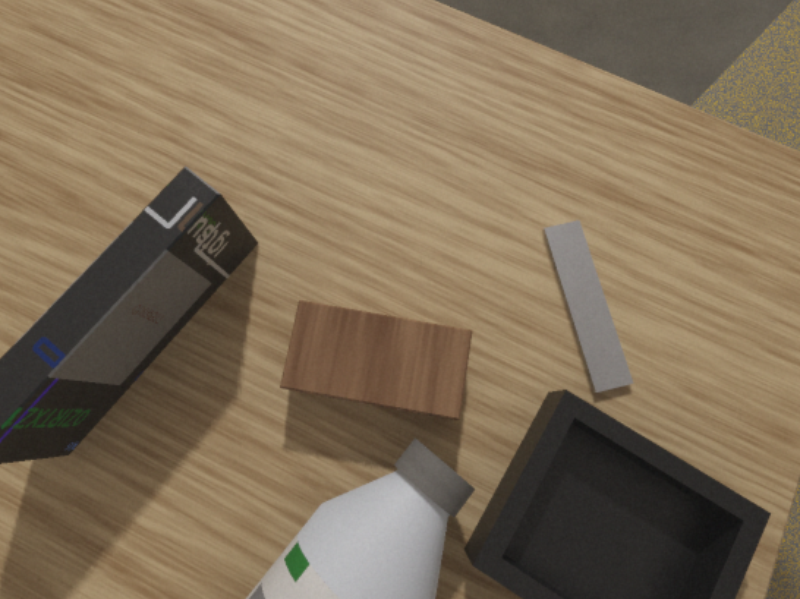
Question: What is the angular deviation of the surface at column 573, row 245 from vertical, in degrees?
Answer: 90 degrees

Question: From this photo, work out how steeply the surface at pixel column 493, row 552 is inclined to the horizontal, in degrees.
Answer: 0 degrees

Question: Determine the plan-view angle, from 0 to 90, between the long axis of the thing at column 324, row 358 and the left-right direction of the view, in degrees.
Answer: 10 degrees

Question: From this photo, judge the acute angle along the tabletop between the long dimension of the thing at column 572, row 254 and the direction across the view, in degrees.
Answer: 77 degrees

